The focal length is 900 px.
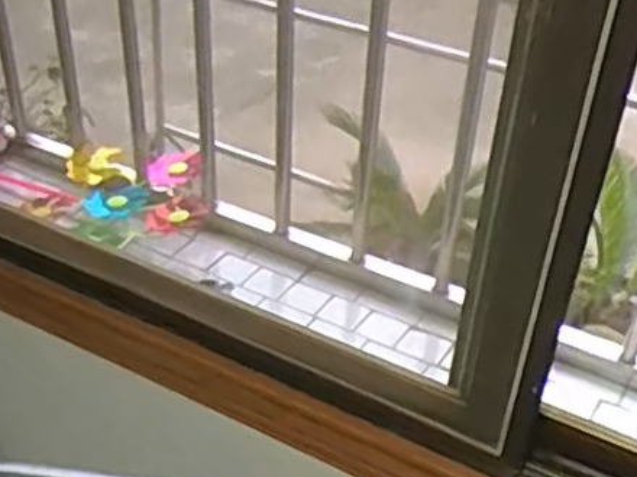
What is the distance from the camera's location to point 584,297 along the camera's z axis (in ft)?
7.65

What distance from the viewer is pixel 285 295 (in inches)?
49.44

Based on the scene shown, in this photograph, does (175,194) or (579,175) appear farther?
(175,194)

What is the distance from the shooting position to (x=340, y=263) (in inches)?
49.43

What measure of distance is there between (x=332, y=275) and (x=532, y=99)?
56.5cm

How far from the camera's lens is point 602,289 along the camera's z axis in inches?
91.67

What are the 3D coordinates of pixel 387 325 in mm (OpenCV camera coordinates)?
(91, 117, 1185)

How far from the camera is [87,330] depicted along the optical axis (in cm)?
121.9

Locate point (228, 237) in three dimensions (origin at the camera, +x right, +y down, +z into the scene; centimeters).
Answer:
(-12.9, 0.1, 128.8)

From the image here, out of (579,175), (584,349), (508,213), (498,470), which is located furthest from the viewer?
(584,349)

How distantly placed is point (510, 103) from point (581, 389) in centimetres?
45.0

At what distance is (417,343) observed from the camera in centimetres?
118.6

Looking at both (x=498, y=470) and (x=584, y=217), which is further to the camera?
(x=498, y=470)

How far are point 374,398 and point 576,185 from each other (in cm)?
40.0

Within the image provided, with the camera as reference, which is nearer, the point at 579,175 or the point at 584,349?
the point at 579,175

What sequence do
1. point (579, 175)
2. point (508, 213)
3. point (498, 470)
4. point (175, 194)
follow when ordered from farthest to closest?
point (175, 194) → point (498, 470) → point (508, 213) → point (579, 175)

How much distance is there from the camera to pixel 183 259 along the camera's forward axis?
4.207ft

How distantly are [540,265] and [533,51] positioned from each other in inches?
7.34

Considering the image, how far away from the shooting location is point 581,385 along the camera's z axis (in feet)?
3.52

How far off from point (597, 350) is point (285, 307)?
408mm

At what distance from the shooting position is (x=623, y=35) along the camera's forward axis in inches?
26.12

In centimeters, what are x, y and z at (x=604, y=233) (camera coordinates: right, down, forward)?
(71.0, -0.9, 225.0)

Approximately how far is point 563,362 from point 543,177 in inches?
16.46
